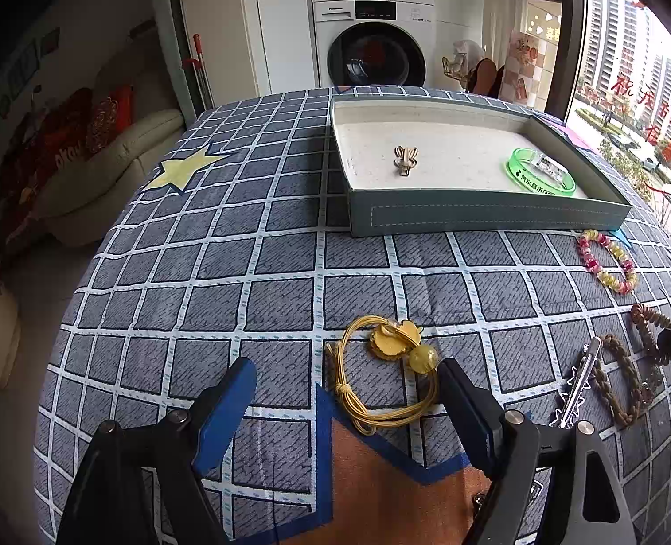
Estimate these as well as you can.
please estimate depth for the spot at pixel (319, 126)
About 0.306 m.

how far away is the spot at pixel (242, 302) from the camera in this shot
About 0.150 m.

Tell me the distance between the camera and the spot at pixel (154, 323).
About 0.145 m.

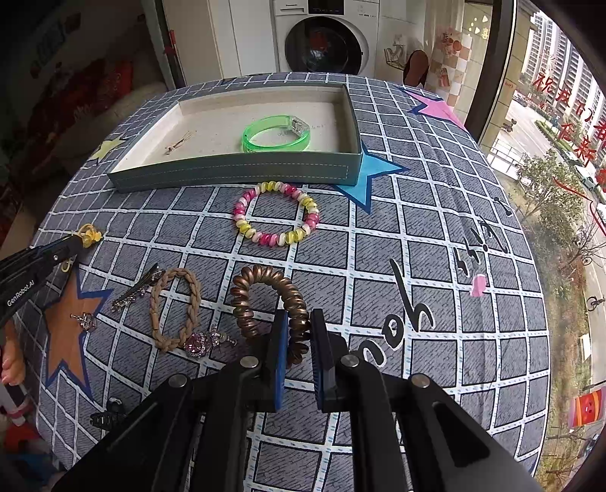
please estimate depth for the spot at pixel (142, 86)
About 0.844 m.

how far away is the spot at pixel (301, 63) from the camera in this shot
About 1.021 m.

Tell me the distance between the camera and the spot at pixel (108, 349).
About 0.135 m.

